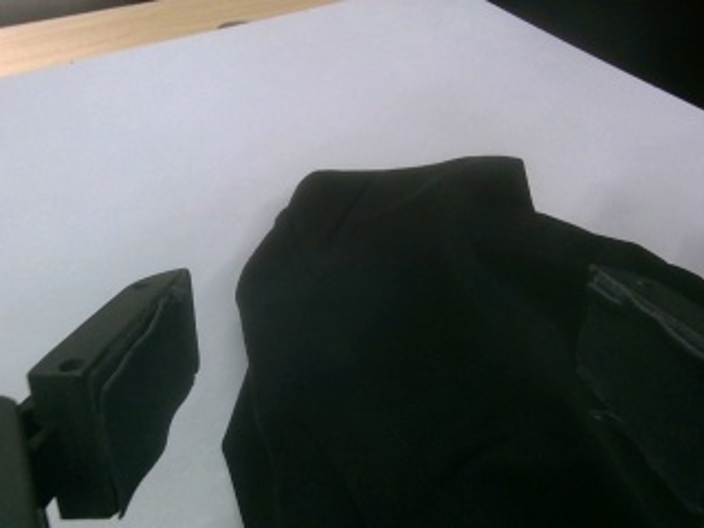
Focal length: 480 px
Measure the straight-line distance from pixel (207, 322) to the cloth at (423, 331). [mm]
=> Close to 90 millimetres.
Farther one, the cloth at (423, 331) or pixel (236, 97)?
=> I'd go with pixel (236, 97).
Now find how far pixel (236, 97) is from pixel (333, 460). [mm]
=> About 237 millimetres, straight-line.
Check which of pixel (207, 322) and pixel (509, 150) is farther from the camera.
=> It would be pixel (509, 150).
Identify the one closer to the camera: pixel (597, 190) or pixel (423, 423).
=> pixel (423, 423)
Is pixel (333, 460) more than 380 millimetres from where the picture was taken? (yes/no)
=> no
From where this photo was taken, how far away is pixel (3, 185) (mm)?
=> It's about 225 millimetres away.
